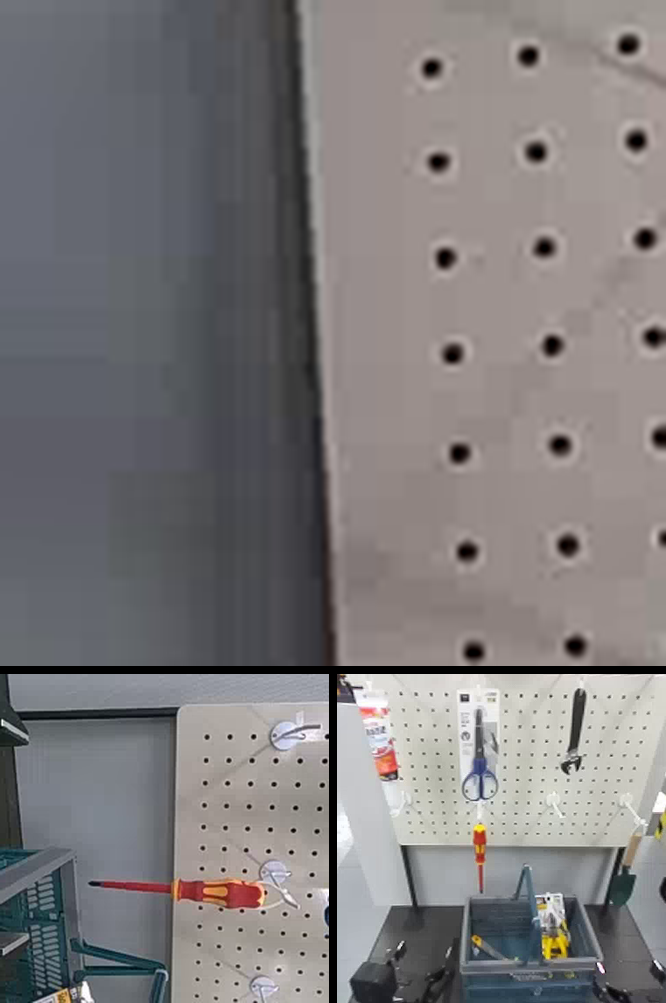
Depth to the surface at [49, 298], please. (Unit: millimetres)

490

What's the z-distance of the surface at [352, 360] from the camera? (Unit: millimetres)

435

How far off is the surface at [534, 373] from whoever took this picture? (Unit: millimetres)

428

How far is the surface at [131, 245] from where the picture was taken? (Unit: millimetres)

489

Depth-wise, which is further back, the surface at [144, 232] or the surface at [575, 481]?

surface at [144, 232]

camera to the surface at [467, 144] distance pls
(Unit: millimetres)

440

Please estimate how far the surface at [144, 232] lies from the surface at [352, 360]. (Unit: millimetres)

97

